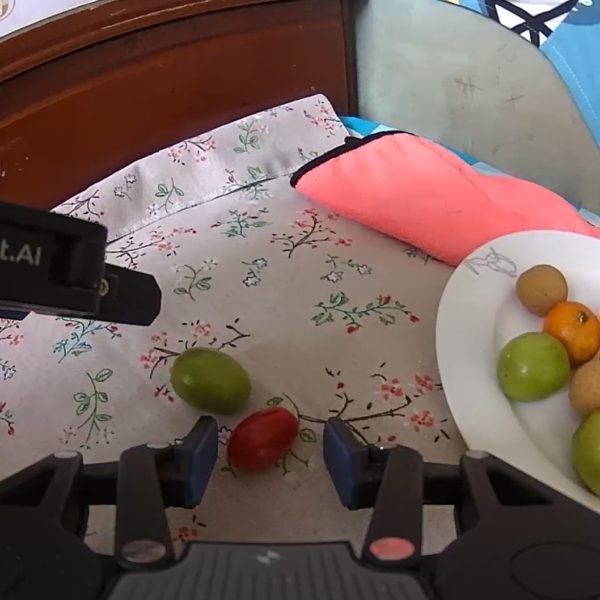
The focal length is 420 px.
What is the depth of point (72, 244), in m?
0.08
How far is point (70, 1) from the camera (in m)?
0.25
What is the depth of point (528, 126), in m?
0.29
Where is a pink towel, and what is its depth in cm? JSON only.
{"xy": [397, 182], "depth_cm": 26.5}
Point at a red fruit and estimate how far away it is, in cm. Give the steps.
Position in the image: (265, 436)
Opposite edges: (233, 467), (289, 411)
Size in pixels = √((289 − 233)² + (467 − 411)²) = 79 px
True size ≈ 3.2 cm
Distance from the camera = focal length × true size / size in pixels = 420 × 3.2 / 79 = 17.0 cm
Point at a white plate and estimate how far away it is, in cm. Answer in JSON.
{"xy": [482, 316], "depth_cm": 18.9}
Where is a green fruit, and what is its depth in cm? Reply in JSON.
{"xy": [532, 364], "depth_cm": 14.8}
